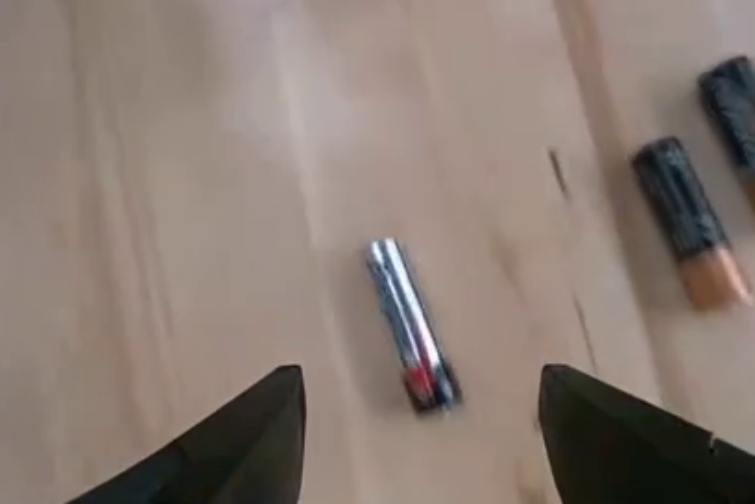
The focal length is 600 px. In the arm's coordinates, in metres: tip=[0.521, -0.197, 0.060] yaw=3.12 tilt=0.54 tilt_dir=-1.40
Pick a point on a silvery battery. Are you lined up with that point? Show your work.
Silvery battery: pixel (414, 324)
Spot straight below the gripper: (437, 388)
Offset right in the image ≈ -0.005 m
Offset up in the image ≈ 0.017 m
Image right, in the arm's axes = (cos(yaw), sin(yaw)) = (cos(3.12), sin(3.12)) = (-1.000, 0.022)
Image up, in the arm's axes = (-sin(yaw), cos(yaw)) = (-0.022, -1.000)
Move = offset right × image right + offset up × image up = -0.005 × (-1.000, 0.022) + 0.017 × (-0.022, -1.000) = (0.005, -0.017) m
New position = tip + move = (0.521, -0.197) + (0.005, -0.017) = (0.526, -0.214) m
Distance to move = √(0.005² + (-0.017)²) = 0.018 m
Lined up (within 0.02 m)? 0.018 < 0.02, so yes
